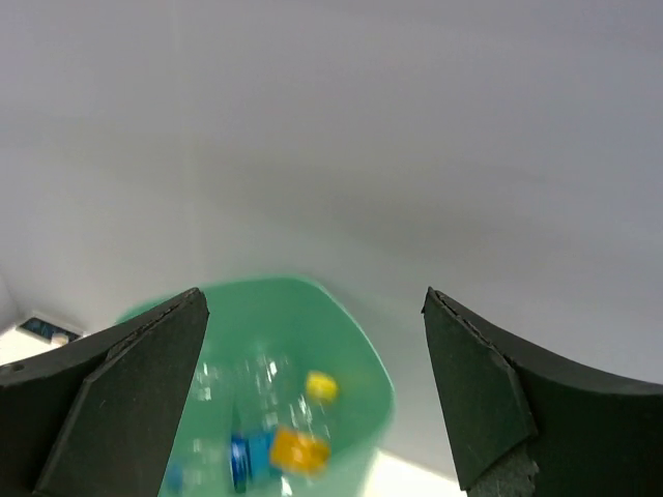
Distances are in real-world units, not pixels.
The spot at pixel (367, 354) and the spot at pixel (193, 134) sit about 27 cm from each other.
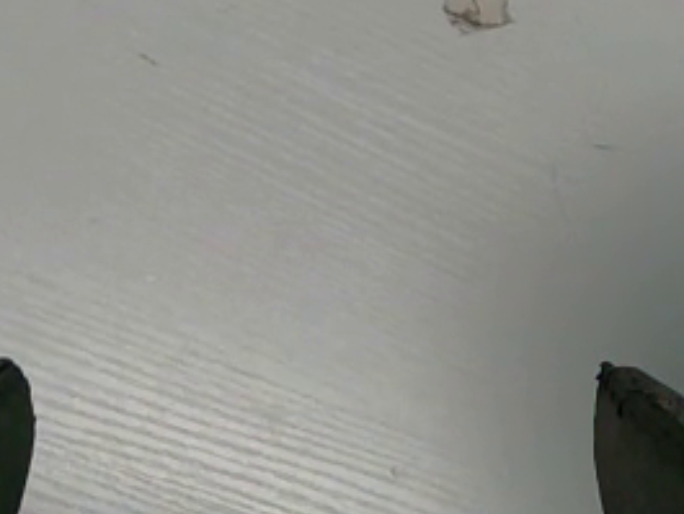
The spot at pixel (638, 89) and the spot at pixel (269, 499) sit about 20 cm from each other.
